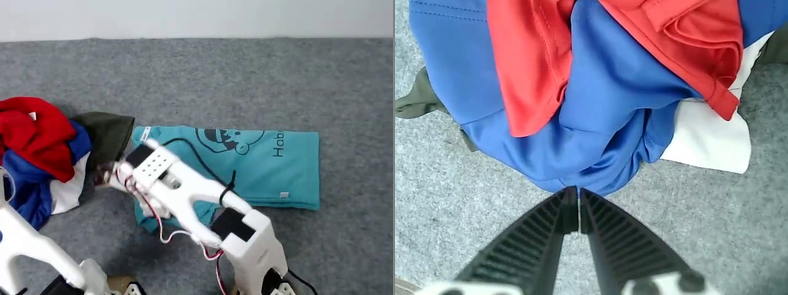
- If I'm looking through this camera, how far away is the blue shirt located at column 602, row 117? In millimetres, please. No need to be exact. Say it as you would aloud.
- One hundred sixty-one millimetres
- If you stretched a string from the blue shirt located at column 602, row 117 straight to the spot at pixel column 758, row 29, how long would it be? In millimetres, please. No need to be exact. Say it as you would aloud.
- One hundred fifteen millimetres
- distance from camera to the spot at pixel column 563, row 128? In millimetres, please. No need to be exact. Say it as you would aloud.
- Two hundred four millimetres
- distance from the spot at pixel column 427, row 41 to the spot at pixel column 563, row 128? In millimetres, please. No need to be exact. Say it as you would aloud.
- One hundred six millimetres
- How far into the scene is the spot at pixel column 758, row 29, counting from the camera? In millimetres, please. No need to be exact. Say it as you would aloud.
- One hundred eighty-one millimetres
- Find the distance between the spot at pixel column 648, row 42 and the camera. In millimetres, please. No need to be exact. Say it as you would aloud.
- One hundred fifty-six millimetres
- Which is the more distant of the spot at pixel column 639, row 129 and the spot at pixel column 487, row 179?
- The spot at pixel column 487, row 179
